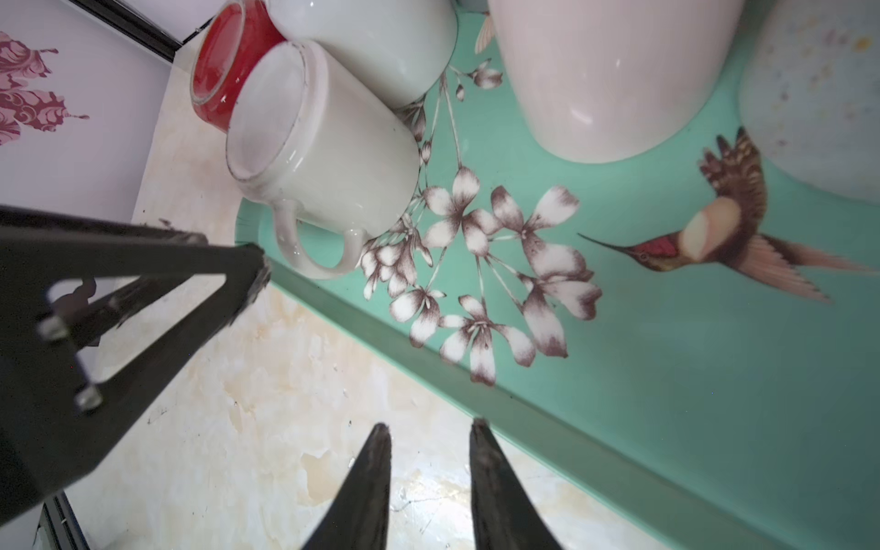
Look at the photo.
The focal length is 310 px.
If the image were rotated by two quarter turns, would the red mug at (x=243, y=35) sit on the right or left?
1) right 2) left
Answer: 1
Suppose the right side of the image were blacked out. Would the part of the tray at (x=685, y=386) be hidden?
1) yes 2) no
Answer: 1
